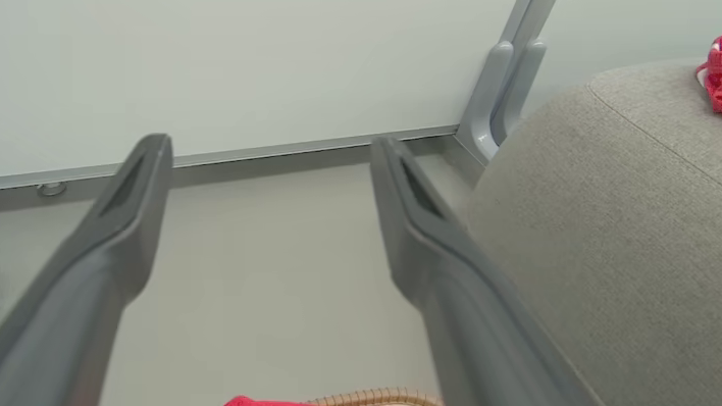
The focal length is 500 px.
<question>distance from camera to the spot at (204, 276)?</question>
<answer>24.4 inches</answer>
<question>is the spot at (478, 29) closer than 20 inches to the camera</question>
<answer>no</answer>
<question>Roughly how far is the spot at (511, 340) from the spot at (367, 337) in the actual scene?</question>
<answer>22.5 inches</answer>
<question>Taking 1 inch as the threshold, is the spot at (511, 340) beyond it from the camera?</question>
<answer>yes</answer>
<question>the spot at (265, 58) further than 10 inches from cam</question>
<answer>yes</answer>
